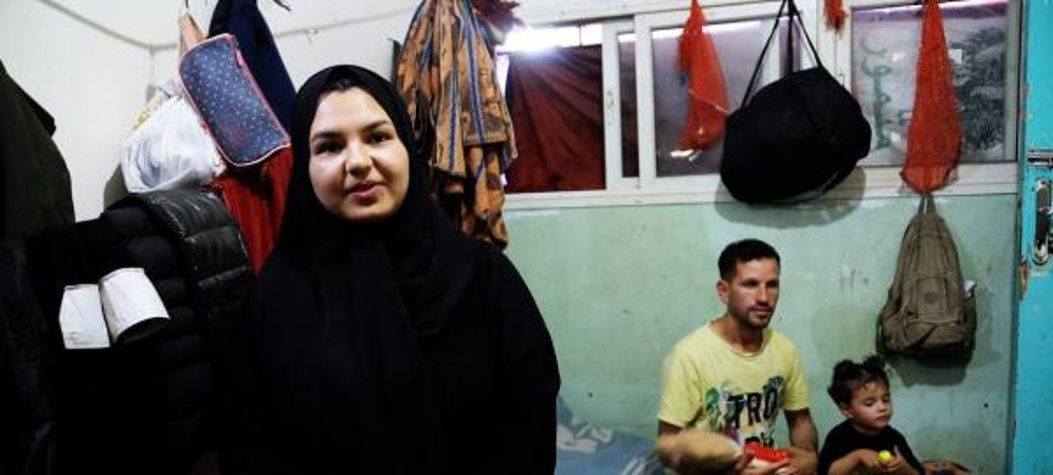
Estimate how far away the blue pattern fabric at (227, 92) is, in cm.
153.0
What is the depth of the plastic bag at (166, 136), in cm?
145.8
